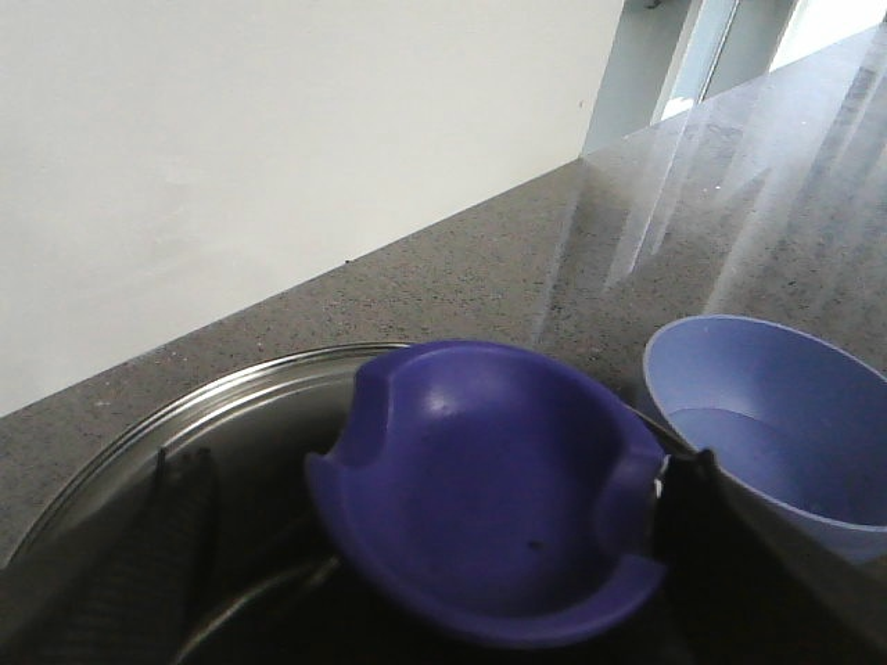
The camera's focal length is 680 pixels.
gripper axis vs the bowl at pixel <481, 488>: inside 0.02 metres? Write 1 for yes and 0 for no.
1
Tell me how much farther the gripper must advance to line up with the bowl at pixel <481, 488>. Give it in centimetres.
About 0.6 centimetres, forward only.
